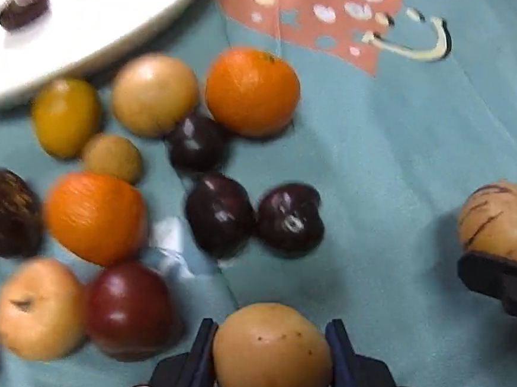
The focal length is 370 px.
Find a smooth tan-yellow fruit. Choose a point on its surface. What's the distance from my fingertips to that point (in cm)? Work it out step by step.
Where the fingertips would meet: at (269, 329), depth ≈ 13.1 cm
Smooth tan-yellow fruit: at (271, 363), depth ≈ 9.2 cm
Forward = object depth − fingertip depth = 9.2 − 13.1 = -3.9 cm
Right of the fingertips ≈ 0.1 cm
Down from the fingertips ≈ -0.1 cm
Total distance = √(forward² + right² + down²) = √((-3.9)² + 0.1² + (-0.1)²) = 3.9 cm
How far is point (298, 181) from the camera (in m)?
0.18
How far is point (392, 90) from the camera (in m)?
0.20
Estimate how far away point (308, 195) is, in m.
0.15
